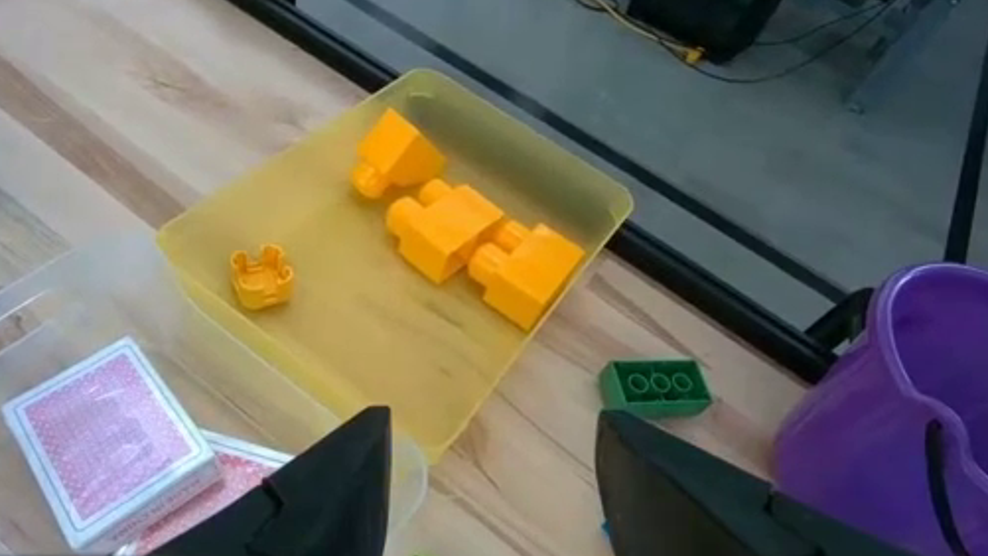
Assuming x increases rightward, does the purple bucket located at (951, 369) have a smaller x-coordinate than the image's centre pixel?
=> no
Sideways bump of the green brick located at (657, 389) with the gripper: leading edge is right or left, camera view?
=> right
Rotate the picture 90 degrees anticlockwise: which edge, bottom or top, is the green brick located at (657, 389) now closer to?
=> top
